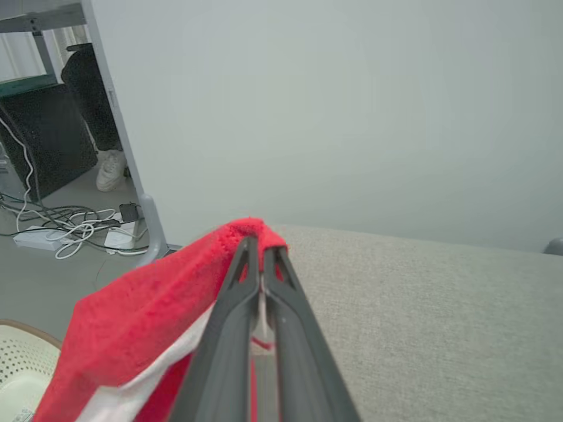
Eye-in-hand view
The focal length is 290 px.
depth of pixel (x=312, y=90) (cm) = 55
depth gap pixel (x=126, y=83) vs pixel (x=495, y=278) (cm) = 30
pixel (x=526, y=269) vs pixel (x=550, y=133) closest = pixel (x=526, y=269)
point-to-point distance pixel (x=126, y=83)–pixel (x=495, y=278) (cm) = 71
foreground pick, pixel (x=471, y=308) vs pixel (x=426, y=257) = pixel (x=471, y=308)
